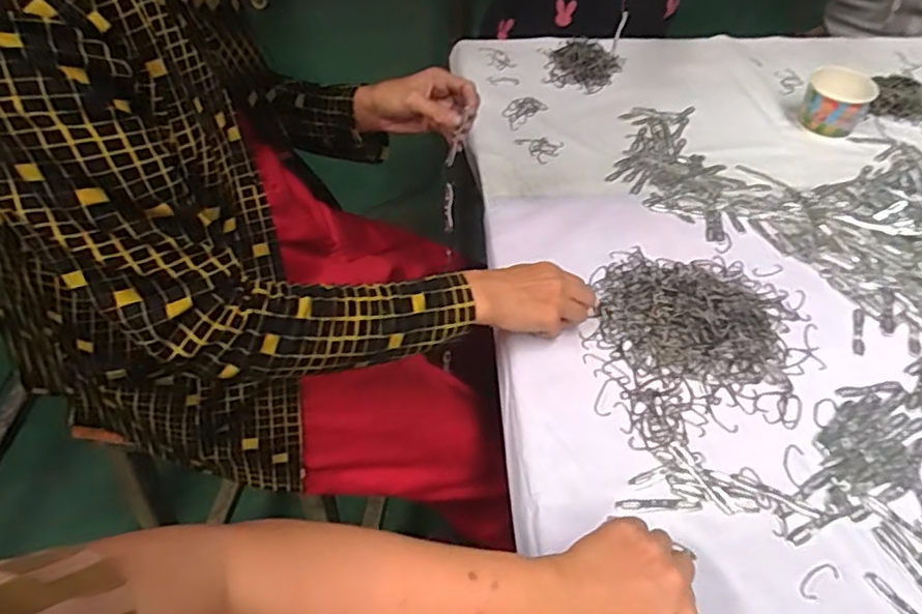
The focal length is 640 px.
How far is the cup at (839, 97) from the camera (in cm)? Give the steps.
Edge pixels: (803, 96), (877, 96)
Actual span ≈ 11.0 cm
Span in the image = 877 - 803 = 74 px
Depth = focal length · actual span / span in the image = 640 · 11.0 / 74 = 95.1 cm
